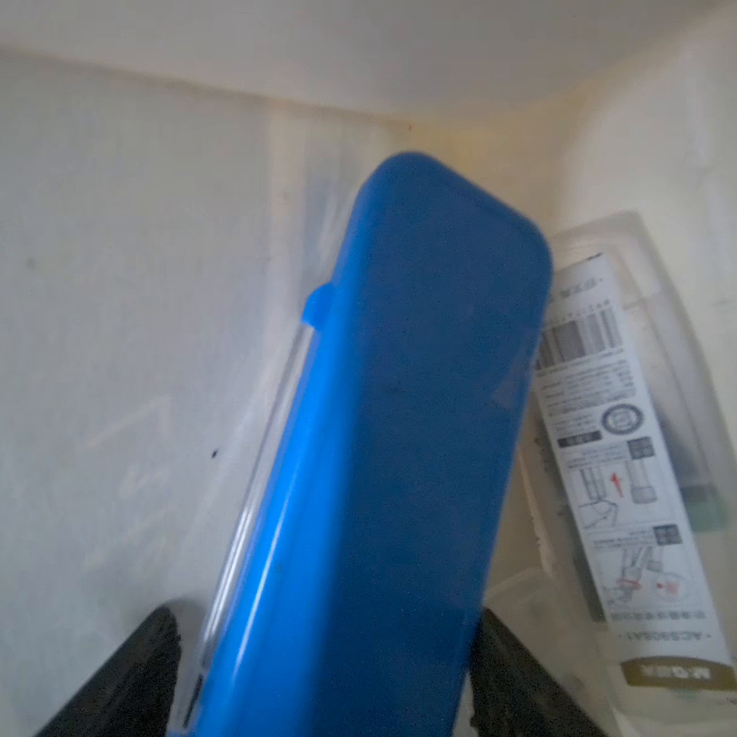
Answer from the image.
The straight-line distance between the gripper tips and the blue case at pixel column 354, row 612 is 1.3 inches.
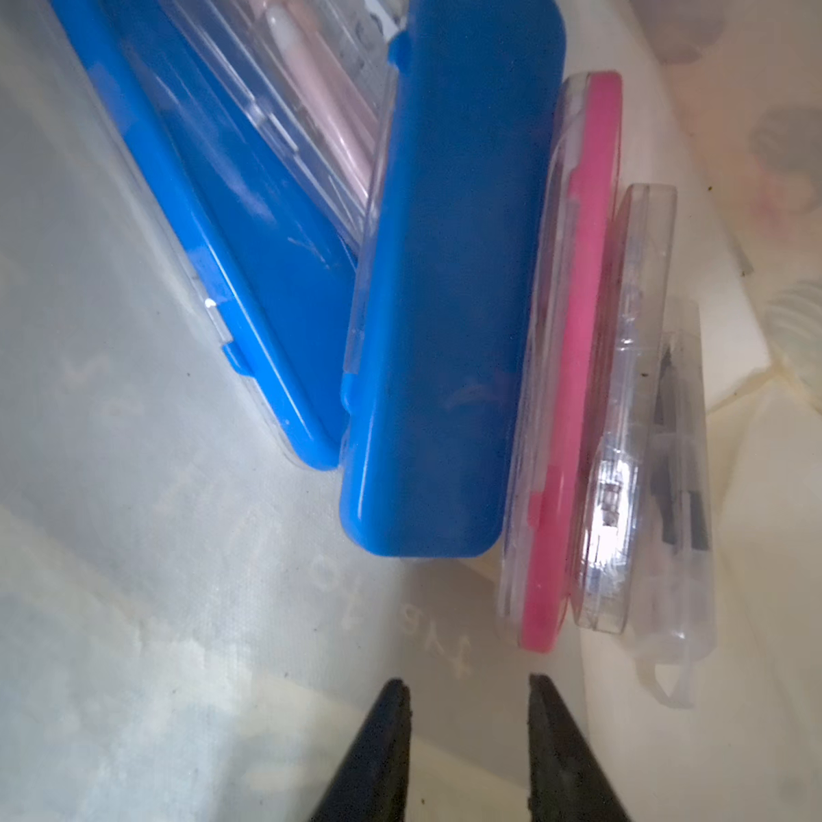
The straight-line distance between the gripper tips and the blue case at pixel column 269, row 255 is 4.5 inches.
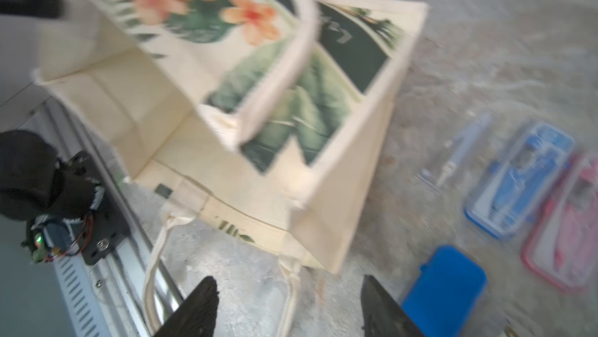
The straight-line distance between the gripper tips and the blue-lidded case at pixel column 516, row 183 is 12.6 inches.
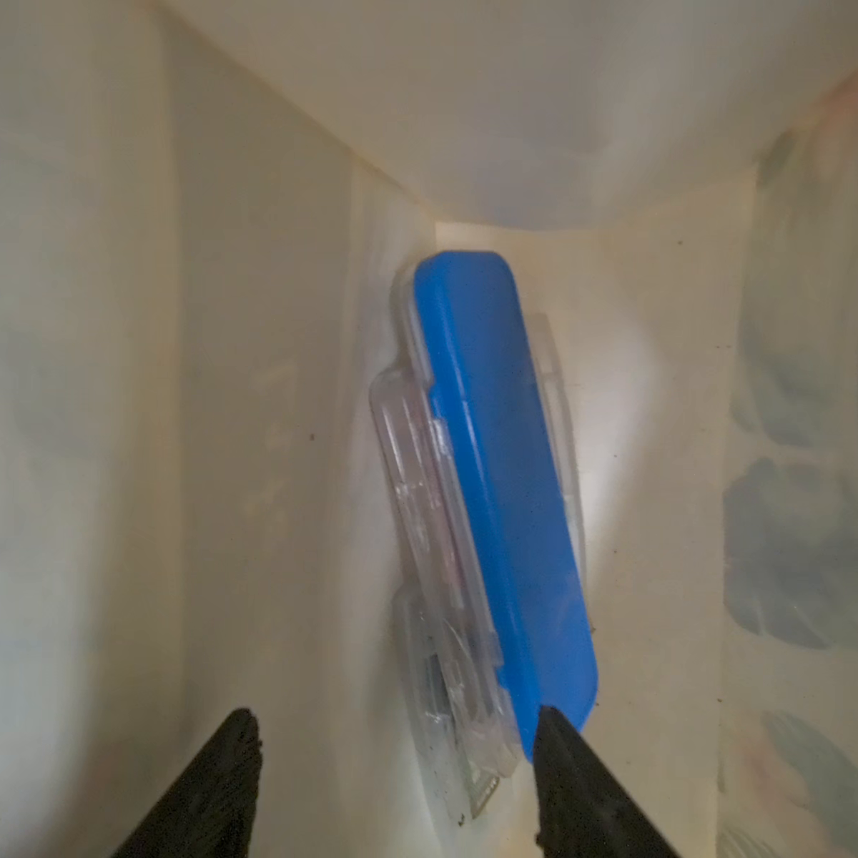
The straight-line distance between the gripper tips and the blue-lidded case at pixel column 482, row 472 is 2.5 inches.
